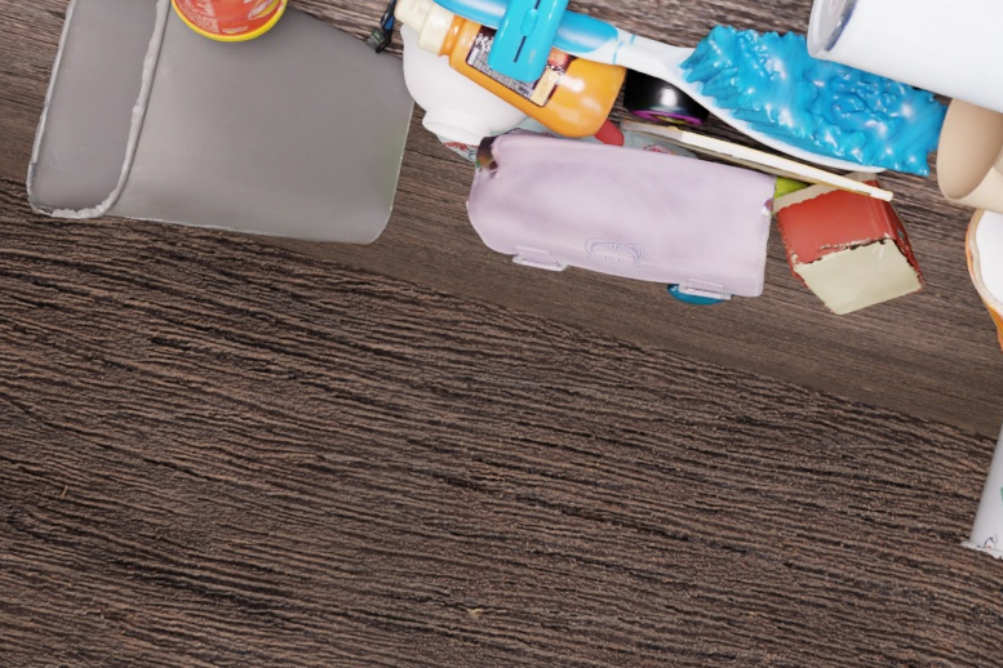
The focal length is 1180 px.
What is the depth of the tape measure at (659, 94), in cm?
76.4
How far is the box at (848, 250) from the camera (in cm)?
94.9
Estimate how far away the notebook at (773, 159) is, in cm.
83.4
